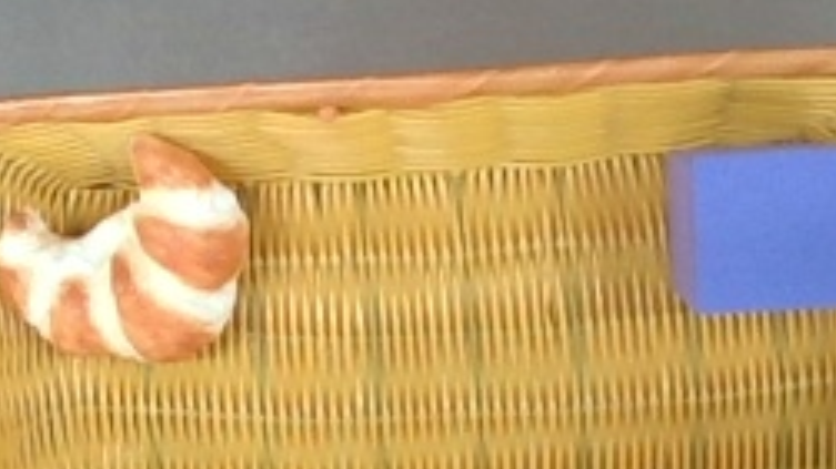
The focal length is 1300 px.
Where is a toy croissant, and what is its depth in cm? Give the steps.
Position in the image: (141, 287)
Edges: (34, 326), (235, 203)
Apparent span = √((235 - 34)² + (326 - 203)²) = 236 px
Actual span ≈ 9.7 cm
Distance = focal length · actual span / apparent span = 1300 · 9.7 / 236 = 53.4 cm
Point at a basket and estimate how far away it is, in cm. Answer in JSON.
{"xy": [457, 387], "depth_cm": 55.4}
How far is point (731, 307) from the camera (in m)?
0.488
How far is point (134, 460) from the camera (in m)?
0.557
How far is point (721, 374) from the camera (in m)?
0.550
